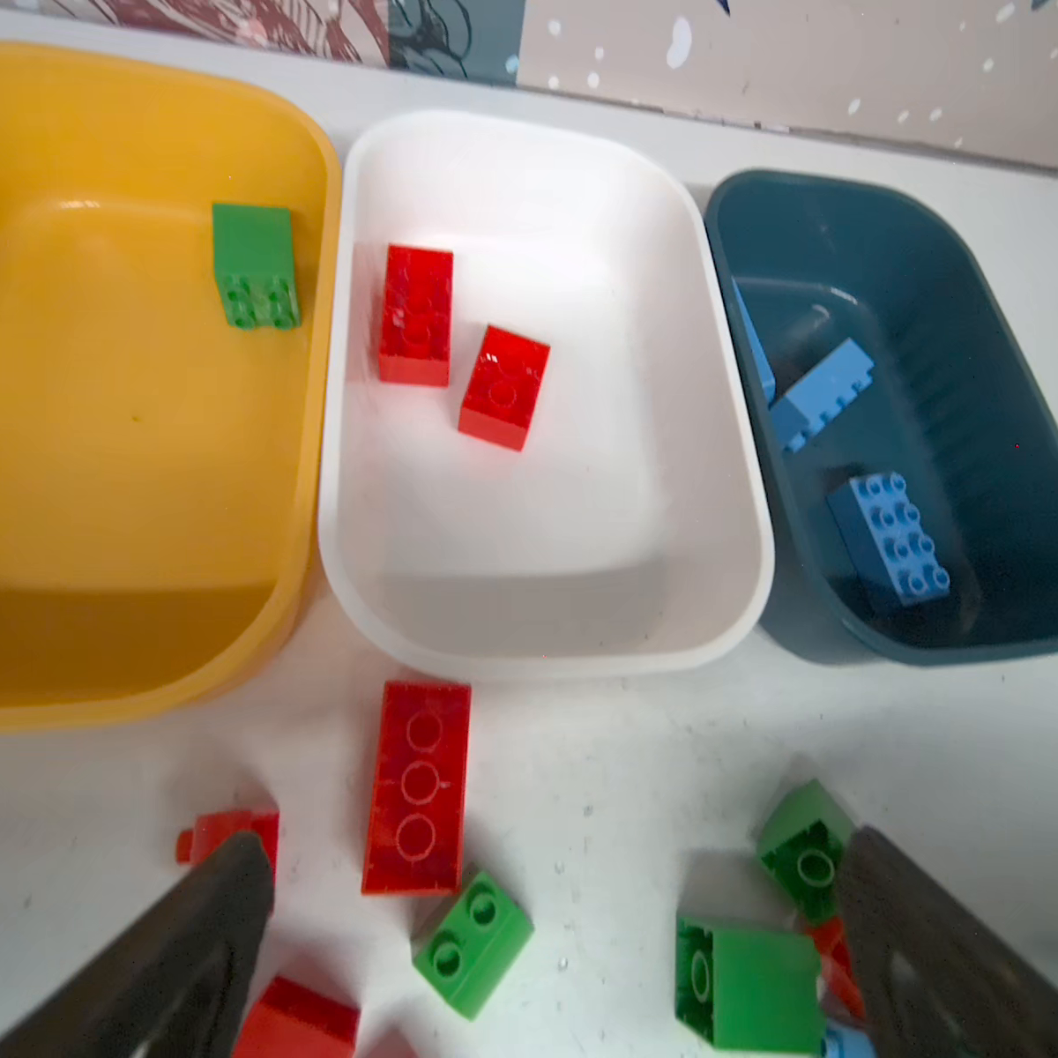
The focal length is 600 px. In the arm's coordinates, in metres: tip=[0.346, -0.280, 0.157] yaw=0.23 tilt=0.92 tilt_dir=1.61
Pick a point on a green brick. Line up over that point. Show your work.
Green brick: pixel (480, 935)
Spot straight below the gripper: (458, 835)
Gap right in the image ≈ 0.008 m
Gap up in the image ≈ -0.027 m
Image right, in the arm's axes = (cos(yaw), sin(yaw)) = (cos(0.23), sin(0.23)) = (0.974, 0.228)
Image up, in the arm's axes = (-sin(yaw), cos(yaw)) = (-0.228, 0.974)
Move = gap right * image right + gap up * image up = 0.008 * (0.974, 0.228) + (-0.027) * (-0.228, 0.974) = (0.014, -0.024) m
Goal = tip + move = (0.346, -0.280) + (0.014, -0.024) = (0.360, -0.304) m
Length of the move = sqrt(0.014^2 + (-0.024)^2) = 0.028 m
Lined up before moving (within 0.02 m)? 0.028 >= 0.02, so no
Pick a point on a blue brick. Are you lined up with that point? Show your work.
Blue brick: pixel (891, 548)
Spot straight below the gripper: (458, 835)
Gap right in the image ≈ 0.204 m
Gap up in the image ≈ 0.114 m
Image right, in the arm's axes = (cos(yaw), sin(yaw)) = (cos(0.23), sin(0.23)) = (0.974, 0.228)
Image up, in the arm's axes = (-sin(yaw), cos(yaw)) = (-0.228, 0.974)
Move = gap right * image right + gap up * image up = 0.204 * (0.974, 0.228) + 0.114 * (-0.228, 0.974) = (0.173, 0.158) m
Goal = tip + move = (0.346, -0.280) + (0.173, 0.158) = (0.519, -0.122) m
Length of the move = sqrt(0.173^2 + 0.158^2) = 0.234 m
Lined up (within 0.02 m)? 0.234 >= 0.02, so no
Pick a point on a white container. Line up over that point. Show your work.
White container: pixel (580, 556)
Spot straight below the gripper: (458, 835)
Gap right in the image ≈ 0.053 m
Gap up in the image ≈ 0.107 m
Image right, in the arm's axes = (cos(yaw), sin(yaw)) = (cos(0.23), sin(0.23)) = (0.974, 0.228)
Image up, in the arm's axes = (-sin(yaw), cos(yaw)) = (-0.228, 0.974)
Move = gap right * image right + gap up * image up = 0.053 * (0.974, 0.228) + 0.107 * (-0.228, 0.974) = (0.027, 0.116) m
Goal = tip + move = (0.346, -0.280) + (0.027, 0.116) = (0.373, -0.164) m
Length of the move = sqrt(0.027^2 + 0.116^2) = 0.119 m
Lined up before moving (within 0.02 m)? 0.119 >= 0.02, so no
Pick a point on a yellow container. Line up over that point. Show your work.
Yellow container: pixel (16, 457)
Spot straight below the gripper: (458, 835)
Gap right in the image ≈ -0.179 m
Gap up in the image ≈ 0.128 m
Image right, in the arm's axes = (cos(yaw), sin(yaw)) = (cos(0.23), sin(0.23)) = (0.974, 0.228)
Image up, in the arm's axes = (-sin(yaw), cos(yaw)) = (-0.228, 0.974)
Move = gap right * image right + gap up * image up = -0.179 * (0.974, 0.228) + 0.128 * (-0.228, 0.974) = (-0.204, 0.084) m
Goal = tip + move = (0.346, -0.280) + (-0.204, 0.084) = (0.142, -0.196) m
Length of the move = sqrt((-0.204)^2 + 0.084^2) = 0.221 m
Lined up before moving (within 0.02 m)? 0.221 >= 0.02, so no
